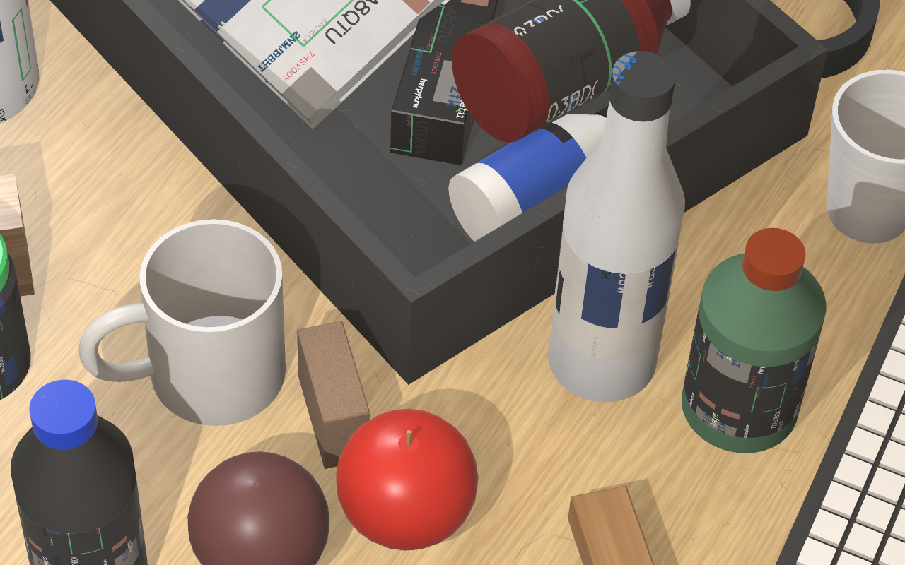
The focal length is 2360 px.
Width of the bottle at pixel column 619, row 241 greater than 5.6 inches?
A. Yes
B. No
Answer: B. No
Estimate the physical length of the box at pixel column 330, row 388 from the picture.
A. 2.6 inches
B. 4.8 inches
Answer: A. 2.6 inches
